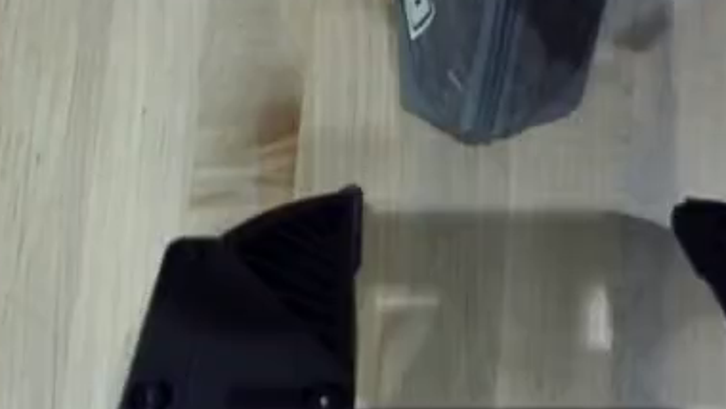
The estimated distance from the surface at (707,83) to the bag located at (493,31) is 12.5 cm.
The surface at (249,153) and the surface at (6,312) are 12.7 cm apart.
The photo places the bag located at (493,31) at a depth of 22.3 cm.
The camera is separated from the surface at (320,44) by 30.7 cm.
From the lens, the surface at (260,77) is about 30.7 cm away.
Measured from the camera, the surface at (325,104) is 30.4 cm away.
